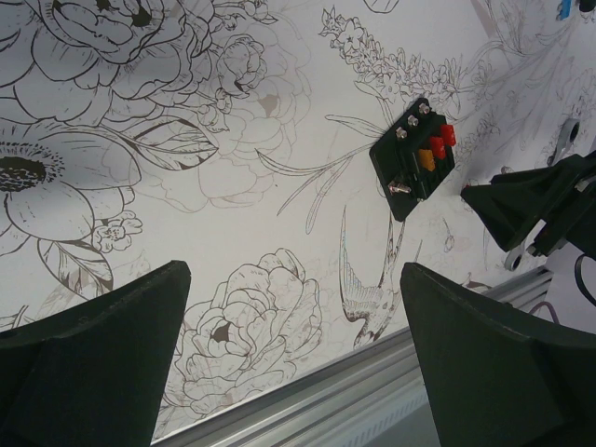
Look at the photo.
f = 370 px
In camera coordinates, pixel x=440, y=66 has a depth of 29.8 centimeters.
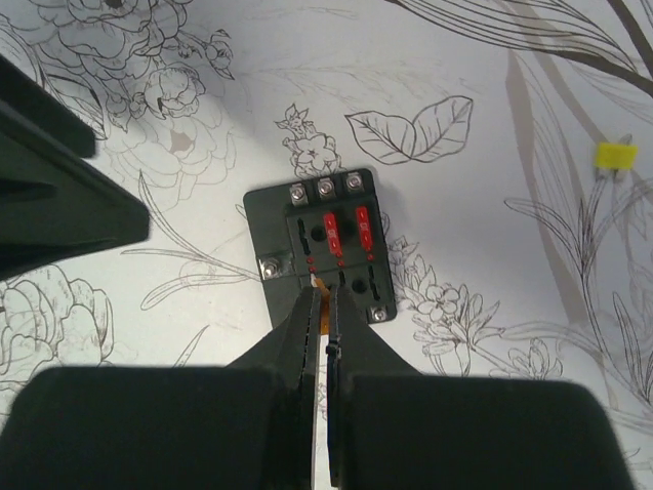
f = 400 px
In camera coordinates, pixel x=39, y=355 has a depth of 24.2 centimeters.
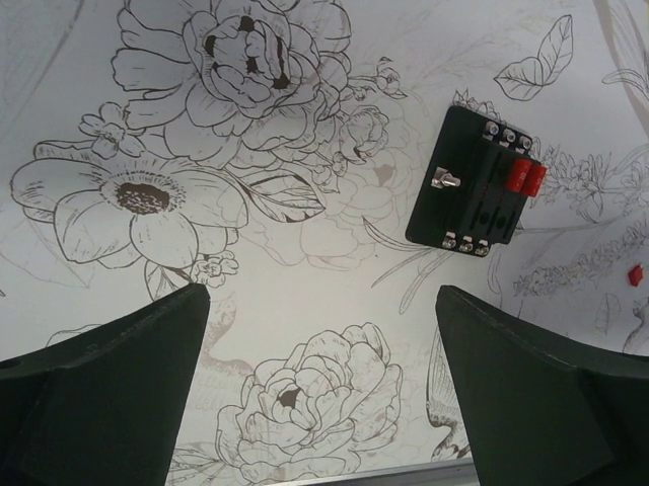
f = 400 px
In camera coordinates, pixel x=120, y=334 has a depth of 9.4 centimeters.
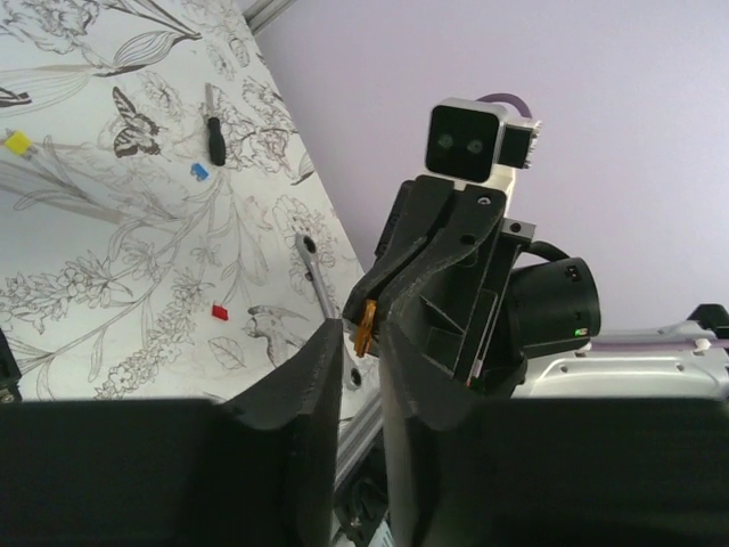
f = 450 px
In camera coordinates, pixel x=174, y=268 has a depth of 43.8 centimeters.
